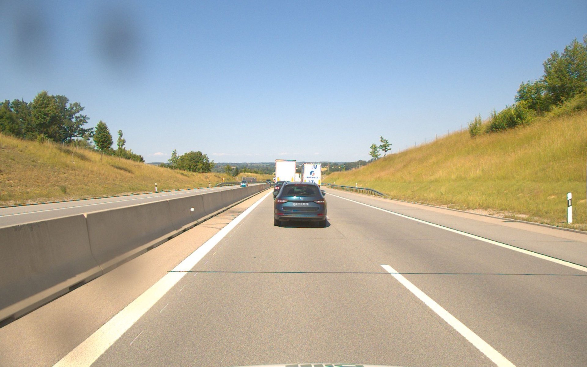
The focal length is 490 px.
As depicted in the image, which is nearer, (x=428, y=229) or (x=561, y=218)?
(x=428, y=229)

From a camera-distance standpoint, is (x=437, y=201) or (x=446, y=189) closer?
(x=437, y=201)

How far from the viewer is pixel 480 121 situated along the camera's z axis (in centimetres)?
5273

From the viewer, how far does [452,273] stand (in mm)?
8351

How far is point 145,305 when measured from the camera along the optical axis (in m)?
5.97

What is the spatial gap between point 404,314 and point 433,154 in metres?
58.2

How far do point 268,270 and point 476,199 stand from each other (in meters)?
23.0

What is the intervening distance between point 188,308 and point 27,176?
4190 centimetres

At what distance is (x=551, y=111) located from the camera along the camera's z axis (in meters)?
39.4

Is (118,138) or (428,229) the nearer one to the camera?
(428,229)

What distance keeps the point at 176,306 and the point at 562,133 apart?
94.7 ft

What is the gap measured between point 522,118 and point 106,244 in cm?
4305

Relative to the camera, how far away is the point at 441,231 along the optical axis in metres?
15.4

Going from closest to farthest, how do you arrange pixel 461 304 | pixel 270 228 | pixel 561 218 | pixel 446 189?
pixel 461 304
pixel 270 228
pixel 561 218
pixel 446 189

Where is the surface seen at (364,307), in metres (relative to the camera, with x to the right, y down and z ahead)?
(0.79, 1.46, 5.94)

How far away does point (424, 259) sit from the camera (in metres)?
9.64

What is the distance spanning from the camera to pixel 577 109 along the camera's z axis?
35847 millimetres

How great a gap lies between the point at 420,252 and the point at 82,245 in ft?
22.2

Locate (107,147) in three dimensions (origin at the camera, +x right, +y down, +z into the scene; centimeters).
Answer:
(-2598, -431, 6714)

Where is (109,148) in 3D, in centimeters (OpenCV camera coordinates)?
(-2577, -422, 6732)

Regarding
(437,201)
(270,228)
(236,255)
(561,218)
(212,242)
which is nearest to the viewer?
(236,255)

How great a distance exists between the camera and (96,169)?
59.3 meters

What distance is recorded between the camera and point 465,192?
32.3 m
